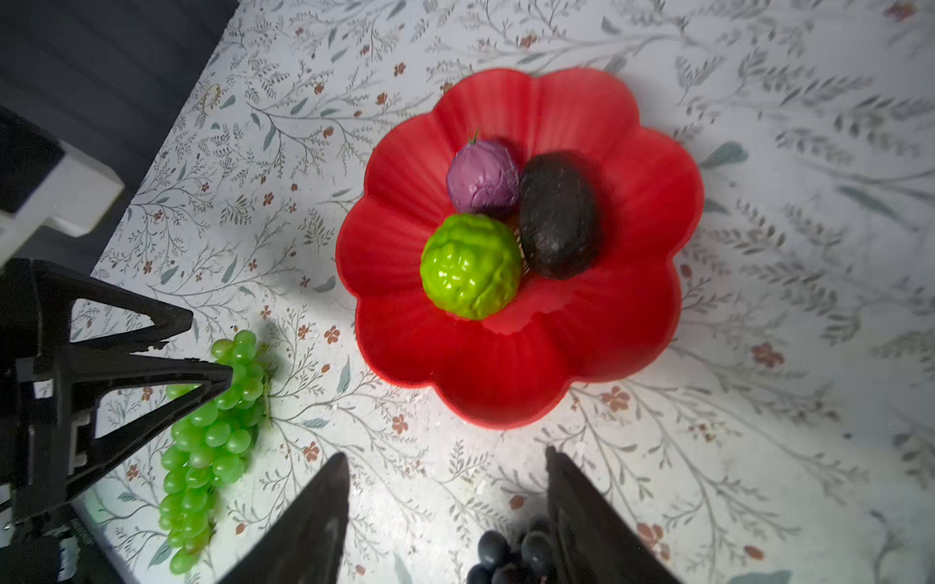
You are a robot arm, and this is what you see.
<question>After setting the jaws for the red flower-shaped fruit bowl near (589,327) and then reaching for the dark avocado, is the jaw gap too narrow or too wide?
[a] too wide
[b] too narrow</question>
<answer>[a] too wide</answer>
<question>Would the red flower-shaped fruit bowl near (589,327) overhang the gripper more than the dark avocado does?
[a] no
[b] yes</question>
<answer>[b] yes</answer>
